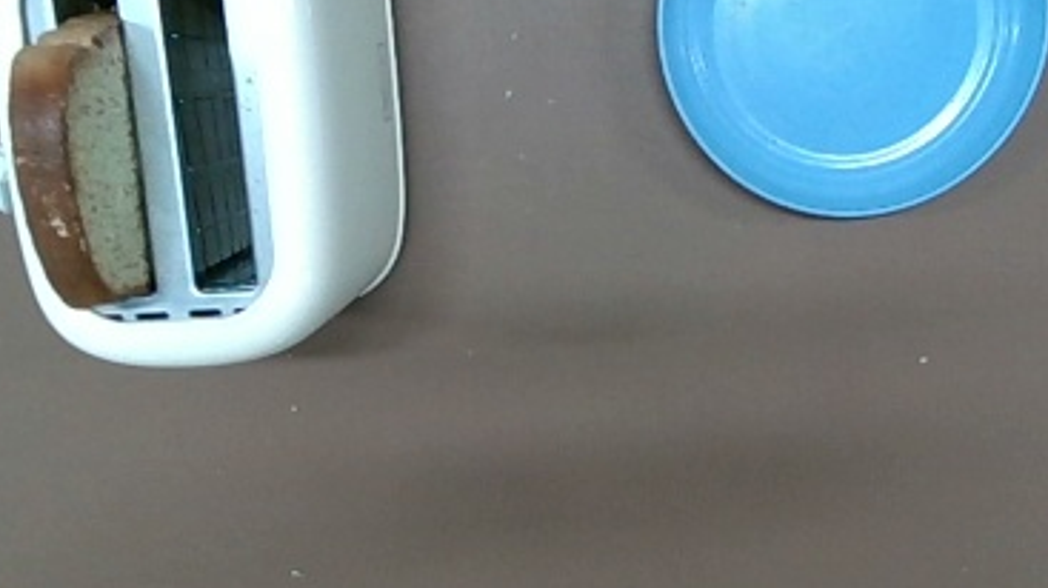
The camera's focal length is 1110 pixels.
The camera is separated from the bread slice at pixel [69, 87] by 38.6 centimetres.
